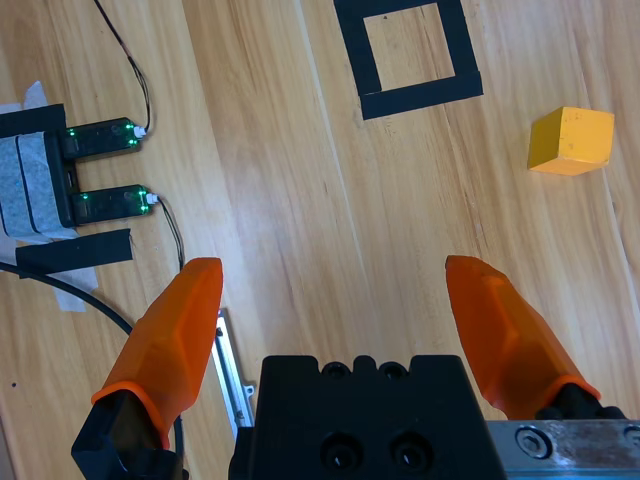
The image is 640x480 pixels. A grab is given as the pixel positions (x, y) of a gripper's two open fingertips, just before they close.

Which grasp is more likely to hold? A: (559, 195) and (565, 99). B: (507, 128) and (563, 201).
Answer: A

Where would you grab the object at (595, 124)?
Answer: [[557, 200], [566, 94]]

